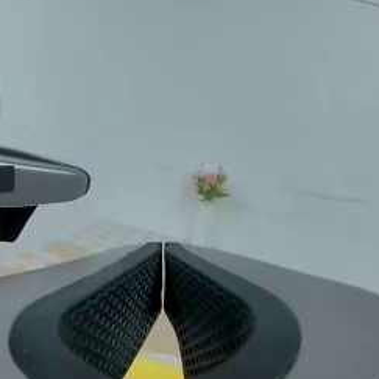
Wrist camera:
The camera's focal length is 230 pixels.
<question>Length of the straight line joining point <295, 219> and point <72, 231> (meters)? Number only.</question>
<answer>1.041</answer>
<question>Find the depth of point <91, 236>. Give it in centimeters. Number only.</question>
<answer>85.4</answer>
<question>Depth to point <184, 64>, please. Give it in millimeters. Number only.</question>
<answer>968</answer>
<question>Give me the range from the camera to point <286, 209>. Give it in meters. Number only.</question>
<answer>0.996</answer>
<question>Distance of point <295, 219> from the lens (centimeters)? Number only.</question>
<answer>99.4</answer>
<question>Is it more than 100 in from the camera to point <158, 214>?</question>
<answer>Nope</answer>
